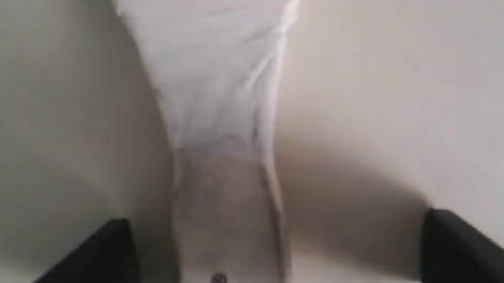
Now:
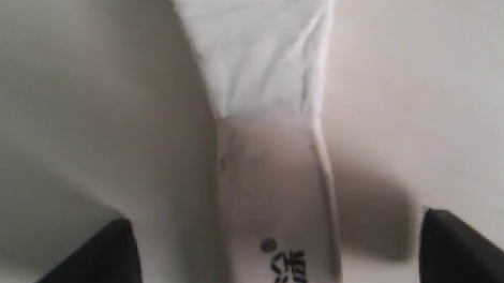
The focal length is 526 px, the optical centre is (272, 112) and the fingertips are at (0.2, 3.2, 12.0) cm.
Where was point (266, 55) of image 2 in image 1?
[219, 92]
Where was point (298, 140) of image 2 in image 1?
[249, 175]
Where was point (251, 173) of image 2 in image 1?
[204, 205]
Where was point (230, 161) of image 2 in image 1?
[183, 192]
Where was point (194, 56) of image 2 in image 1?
[153, 90]
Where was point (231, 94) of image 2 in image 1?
[185, 128]
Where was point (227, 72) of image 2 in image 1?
[183, 107]
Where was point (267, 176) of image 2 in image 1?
[219, 208]
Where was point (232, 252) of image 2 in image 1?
out of view
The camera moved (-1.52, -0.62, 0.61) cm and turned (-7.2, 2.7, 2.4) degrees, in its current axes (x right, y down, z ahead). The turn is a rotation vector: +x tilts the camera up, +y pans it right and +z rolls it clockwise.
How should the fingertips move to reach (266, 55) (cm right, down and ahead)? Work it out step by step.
In image 1: (219, 92)
Lens distortion: small
With the camera's turn undone = (219, 92) rotated by (7.2, -2.7, -2.4) degrees = (191, 28)
Parallax in x = 191 - 266 = -75 px
Pixels from centre = 191 - 272 = -81 px
Depth = (focal length × move right - pixels from centre × move ahead) / parallax = (526 × (-1.52) - (-81) × 0.61) / (-75) = (-799.52 - (-49.41)) / (-75) = -750.11 / (-75) = 10.0 cm
Right of the camera = (x - centre x) × depth / focal length = (266 - 272) × 10.0 / 526 = -0.1 cm
Down from the camera = (y - centre y) × depth / focal length = (55 - 112) × 10.0 / 526 = -1.1 cm
From the fingertips = (right, down, depth) - fingertips = (-0.1, -1.1, 10.0) - (0.2, 3.2, 12.0) = (-0.3, -4.3, -2.0) cm
Would the fingertips close on that exact spot? no
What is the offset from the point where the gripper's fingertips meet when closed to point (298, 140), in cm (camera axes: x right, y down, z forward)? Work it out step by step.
In image 1: (249, 175)
Lens distortion: small
With the camera's turn undone = (249, 175) rotated by (7.2, -2.7, -2.4) degrees = (226, 110)
Parallax in x = 226 - 298 = -72 px
Pixels from centre = 226 - 272 = -46 px
Depth = (focal length × move right - pixels from centre × move ahead) / parallax = (526 × (-1.52) - (-46) × 0.61) / (-72) = (-799.52 - (-28.06)) / (-72) = -771.46 / (-72) = 10.7 cm
Right of the camera = (x - centre x) × depth / focal length = (298 - 272) × 10.7 / 526 = 0.5 cm
Down from the camera = (y - centre y) × depth / focal length = (140 - 112) × 10.7 / 526 = 0.6 cm
From the fingertips = (right, down, depth) - fingertips = (0.5, 0.6, 10.7) - (0.2, 3.2, 12.0) = (0.3, -2.6, -1.3) cm
Would the fingertips close on that exact spot? no
